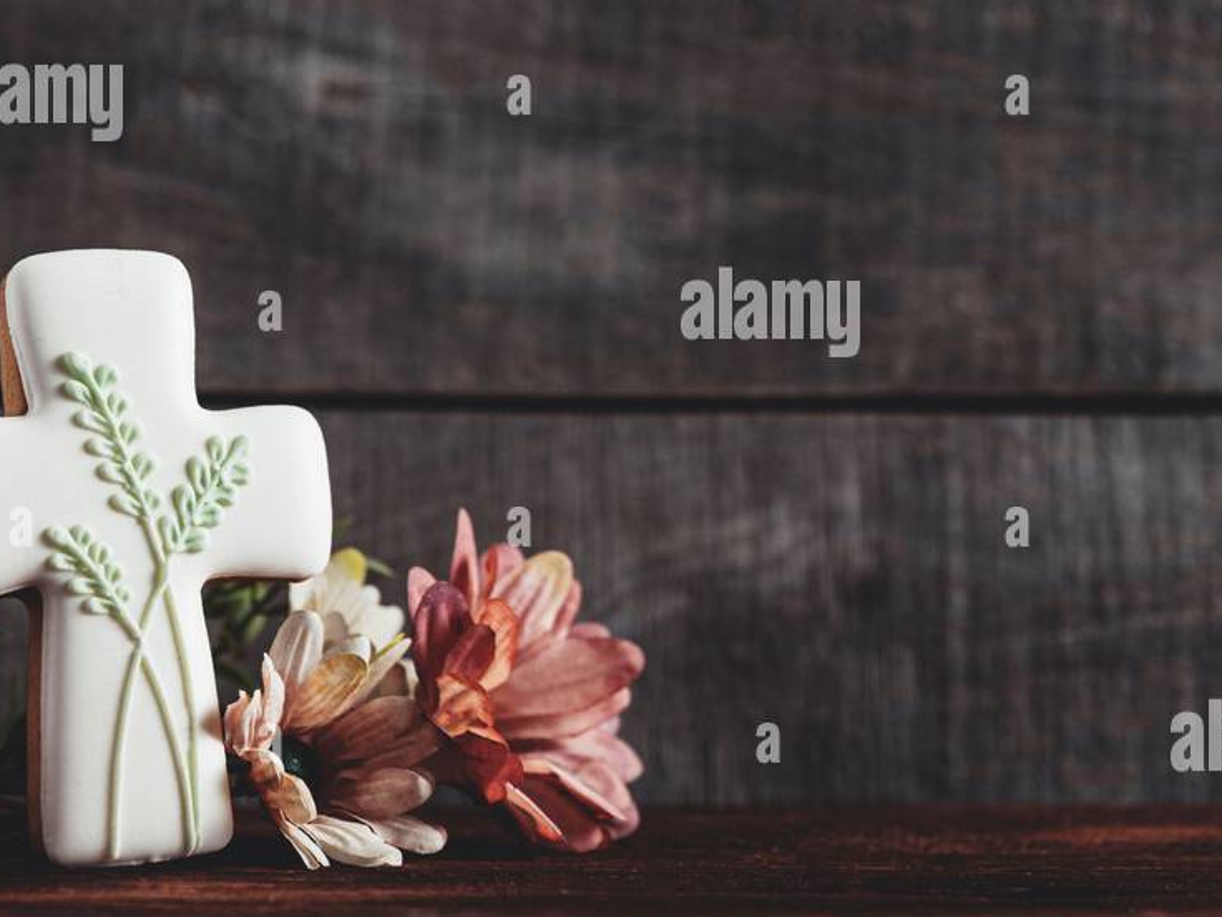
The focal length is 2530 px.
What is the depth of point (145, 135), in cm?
54.9
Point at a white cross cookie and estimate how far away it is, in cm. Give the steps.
Position in the image: (108, 542)
Endpoints: (82, 251), (138, 861)
Span in pixels = √((138 − 82)² + (861 − 251)²) = 613 px
True span ≈ 10.0 cm
Depth = focal length × true span ÷ span in pixels = 2530 × 10.0 ÷ 613 = 41.3 cm
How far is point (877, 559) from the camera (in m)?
0.553
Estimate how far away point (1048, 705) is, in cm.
55.4
